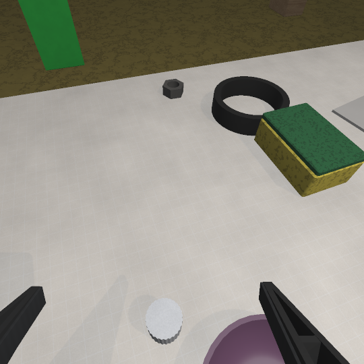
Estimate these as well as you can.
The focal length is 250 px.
Sideways move to line up with the roll of tape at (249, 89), please.
(A) right 107 mm
(B) left 107 mm
(A)
Sideways move to line up with the sponge at (308, 149), please.
(A) left 128 mm
(B) right 128 mm
(B)
Sideways move to line up with the nut, please. (in mm)
right 3 mm
Gripper needs to face the cap. What's the shift across and up/down?
(A) right 1 mm; up 67 mm
(B) right 1 mm; down 67 mm
(B)
What distance is the sponge at (308, 149) from the camera at?
(A) 1005 mm
(B) 229 mm
(C) 2104 mm
(D) 480 mm
(B)
how far do I still have to push forward to be even with the roll of tape
(A) 563 mm
(B) 295 mm
(B)
